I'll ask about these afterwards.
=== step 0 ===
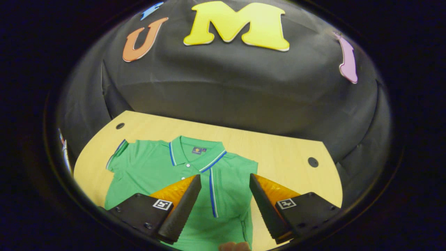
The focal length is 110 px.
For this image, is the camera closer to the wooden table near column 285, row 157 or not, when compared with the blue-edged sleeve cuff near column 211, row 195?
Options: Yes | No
No
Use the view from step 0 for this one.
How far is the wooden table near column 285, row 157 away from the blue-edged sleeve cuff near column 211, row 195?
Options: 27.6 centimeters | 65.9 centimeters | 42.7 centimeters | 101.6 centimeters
27.6 centimeters
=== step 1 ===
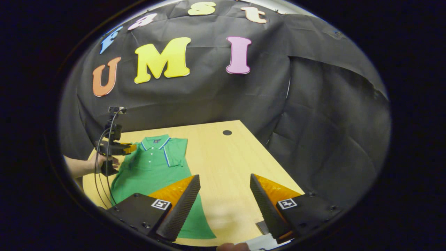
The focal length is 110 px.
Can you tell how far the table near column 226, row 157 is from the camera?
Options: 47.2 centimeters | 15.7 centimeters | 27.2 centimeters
47.2 centimeters
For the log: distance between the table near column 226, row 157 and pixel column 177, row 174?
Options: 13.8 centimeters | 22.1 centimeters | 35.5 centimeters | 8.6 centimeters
22.1 centimeters
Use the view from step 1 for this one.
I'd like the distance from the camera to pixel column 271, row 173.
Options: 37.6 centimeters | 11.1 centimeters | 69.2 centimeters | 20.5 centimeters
37.6 centimeters
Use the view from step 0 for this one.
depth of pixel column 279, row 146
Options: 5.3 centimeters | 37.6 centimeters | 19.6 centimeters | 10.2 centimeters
37.6 centimeters
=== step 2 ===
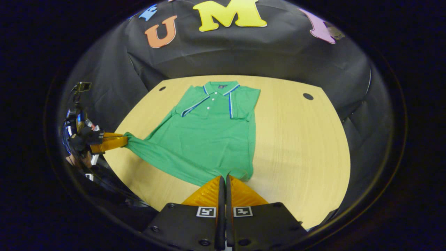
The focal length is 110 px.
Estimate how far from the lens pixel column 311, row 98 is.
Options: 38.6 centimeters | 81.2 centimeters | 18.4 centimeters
38.6 centimeters
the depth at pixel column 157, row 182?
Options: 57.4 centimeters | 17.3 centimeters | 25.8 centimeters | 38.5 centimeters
25.8 centimeters
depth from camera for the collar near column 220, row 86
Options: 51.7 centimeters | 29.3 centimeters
51.7 centimeters
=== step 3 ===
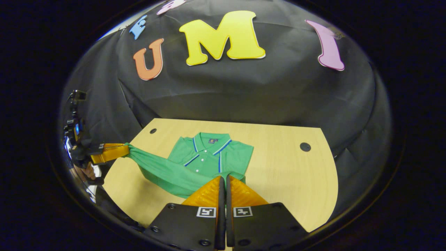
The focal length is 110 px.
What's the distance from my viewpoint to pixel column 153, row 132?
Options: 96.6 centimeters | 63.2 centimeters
63.2 centimeters
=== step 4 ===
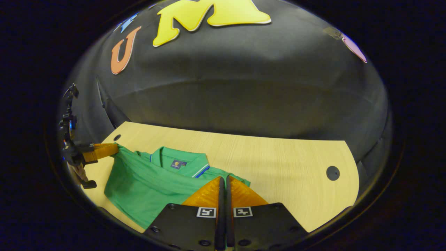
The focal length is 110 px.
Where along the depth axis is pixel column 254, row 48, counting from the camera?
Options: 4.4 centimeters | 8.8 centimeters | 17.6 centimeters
17.6 centimeters
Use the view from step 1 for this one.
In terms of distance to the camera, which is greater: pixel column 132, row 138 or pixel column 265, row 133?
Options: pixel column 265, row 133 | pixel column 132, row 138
pixel column 265, row 133
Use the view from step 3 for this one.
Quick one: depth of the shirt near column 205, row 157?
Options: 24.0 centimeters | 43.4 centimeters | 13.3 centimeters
43.4 centimeters
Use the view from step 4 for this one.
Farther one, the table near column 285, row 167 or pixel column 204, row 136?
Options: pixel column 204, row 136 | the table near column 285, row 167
pixel column 204, row 136
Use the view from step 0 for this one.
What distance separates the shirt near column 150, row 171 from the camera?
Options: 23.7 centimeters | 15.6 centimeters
23.7 centimeters
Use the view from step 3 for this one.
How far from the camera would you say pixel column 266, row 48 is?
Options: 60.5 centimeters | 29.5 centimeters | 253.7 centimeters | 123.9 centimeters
29.5 centimeters
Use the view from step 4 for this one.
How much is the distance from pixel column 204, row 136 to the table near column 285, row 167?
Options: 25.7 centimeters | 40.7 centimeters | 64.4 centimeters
25.7 centimeters
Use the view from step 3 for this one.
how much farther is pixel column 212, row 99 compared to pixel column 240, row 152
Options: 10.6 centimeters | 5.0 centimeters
10.6 centimeters
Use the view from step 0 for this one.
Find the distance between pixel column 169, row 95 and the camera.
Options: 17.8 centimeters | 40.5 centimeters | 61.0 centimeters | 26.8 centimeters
40.5 centimeters
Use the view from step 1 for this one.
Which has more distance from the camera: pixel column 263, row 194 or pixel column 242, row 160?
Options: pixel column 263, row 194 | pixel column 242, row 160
pixel column 242, row 160
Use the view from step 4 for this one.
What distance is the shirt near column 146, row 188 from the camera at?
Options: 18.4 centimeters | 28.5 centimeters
18.4 centimeters
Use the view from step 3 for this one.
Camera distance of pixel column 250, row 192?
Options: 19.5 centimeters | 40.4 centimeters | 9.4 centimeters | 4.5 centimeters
9.4 centimeters
